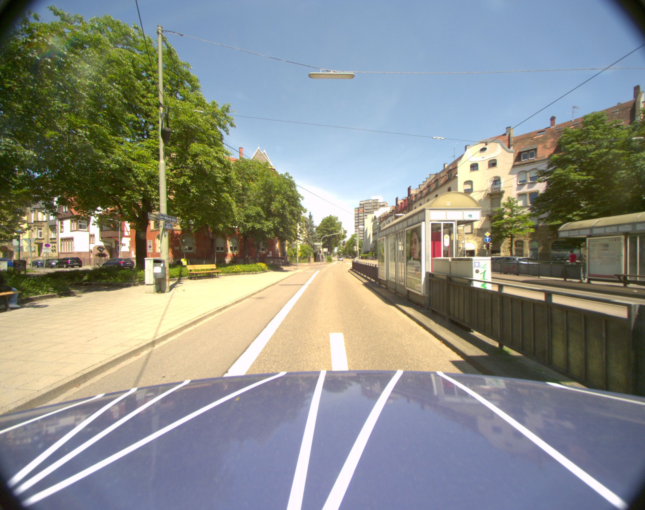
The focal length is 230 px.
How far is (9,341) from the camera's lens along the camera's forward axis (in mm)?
4125

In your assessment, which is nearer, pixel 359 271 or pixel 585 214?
pixel 359 271

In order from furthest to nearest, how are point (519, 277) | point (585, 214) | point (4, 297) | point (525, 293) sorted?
point (585, 214)
point (519, 277)
point (525, 293)
point (4, 297)

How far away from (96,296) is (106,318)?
3.88 m

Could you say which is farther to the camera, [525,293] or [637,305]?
[525,293]

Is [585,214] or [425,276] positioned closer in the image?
[425,276]

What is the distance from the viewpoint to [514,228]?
3116 centimetres

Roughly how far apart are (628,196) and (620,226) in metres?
11.7

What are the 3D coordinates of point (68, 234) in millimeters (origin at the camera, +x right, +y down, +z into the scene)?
(-47550, -4326, 42108)

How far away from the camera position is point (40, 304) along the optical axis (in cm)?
673

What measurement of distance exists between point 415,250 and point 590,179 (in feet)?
75.2

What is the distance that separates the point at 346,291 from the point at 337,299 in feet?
5.87

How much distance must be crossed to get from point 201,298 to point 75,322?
3.37 metres

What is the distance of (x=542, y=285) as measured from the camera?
35.8 feet

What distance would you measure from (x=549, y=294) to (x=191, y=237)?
3662cm

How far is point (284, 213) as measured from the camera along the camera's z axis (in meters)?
20.3

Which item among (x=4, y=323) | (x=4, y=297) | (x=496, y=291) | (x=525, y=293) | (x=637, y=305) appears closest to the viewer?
(x=4, y=323)

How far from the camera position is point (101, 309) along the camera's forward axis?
6.54m

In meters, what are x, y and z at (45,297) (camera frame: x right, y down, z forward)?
(-8.65, 1.26, 7.05)

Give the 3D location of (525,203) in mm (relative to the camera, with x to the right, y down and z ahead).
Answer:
(30272, -8133, 33952)

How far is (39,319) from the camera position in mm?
5391

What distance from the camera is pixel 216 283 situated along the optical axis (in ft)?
42.3

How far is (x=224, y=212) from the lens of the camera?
51.4 feet
